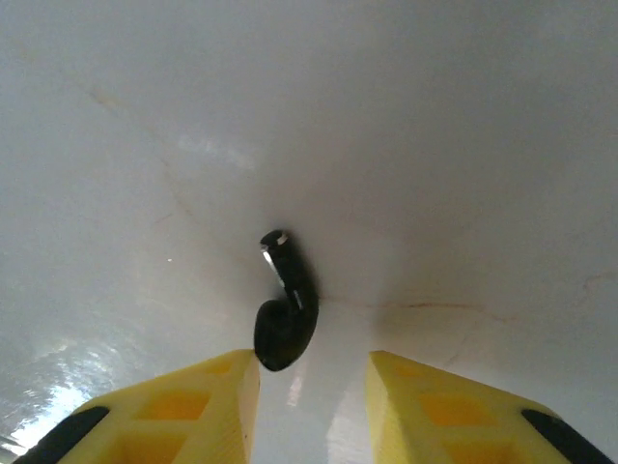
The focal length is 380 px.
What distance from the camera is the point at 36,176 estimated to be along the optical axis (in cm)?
9.1

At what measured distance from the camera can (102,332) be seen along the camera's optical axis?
128 mm

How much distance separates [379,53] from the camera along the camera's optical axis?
0.185 ft

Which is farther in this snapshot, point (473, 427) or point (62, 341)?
point (62, 341)

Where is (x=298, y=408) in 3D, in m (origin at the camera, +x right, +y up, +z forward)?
(-0.003, -0.059, 0.126)

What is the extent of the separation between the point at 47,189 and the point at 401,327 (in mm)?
92

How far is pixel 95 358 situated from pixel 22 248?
5.3 cm

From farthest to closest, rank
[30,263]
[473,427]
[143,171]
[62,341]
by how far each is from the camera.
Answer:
1. [62,341]
2. [30,263]
3. [143,171]
4. [473,427]

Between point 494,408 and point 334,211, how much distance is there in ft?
0.146

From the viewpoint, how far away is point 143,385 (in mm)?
72

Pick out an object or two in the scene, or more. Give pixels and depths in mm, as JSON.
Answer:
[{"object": "white table", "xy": [463, 145], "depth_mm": 61}, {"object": "black earbud", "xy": [285, 310], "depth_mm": 91}]

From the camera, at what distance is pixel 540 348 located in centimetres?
8.3

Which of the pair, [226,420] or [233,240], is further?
[233,240]

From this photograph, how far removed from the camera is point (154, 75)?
0.221ft

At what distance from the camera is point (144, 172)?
0.267 ft

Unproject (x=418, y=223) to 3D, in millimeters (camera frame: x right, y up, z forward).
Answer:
(21, 2, 72)

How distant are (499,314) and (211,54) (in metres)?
0.076

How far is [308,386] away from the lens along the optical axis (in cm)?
11.5
